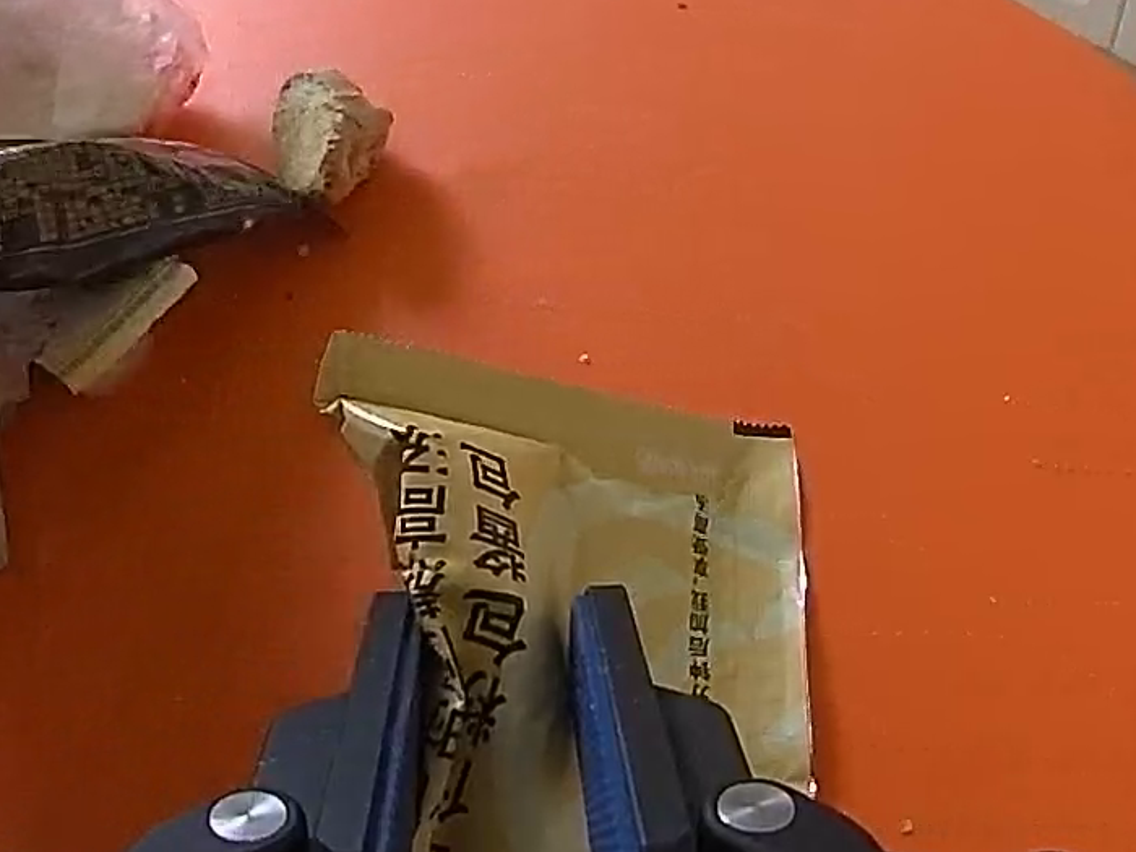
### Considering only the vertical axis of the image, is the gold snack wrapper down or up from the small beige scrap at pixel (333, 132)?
Down

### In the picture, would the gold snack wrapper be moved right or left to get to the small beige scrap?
Left

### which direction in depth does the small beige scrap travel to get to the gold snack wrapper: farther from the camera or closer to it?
Closer

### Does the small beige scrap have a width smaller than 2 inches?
Yes

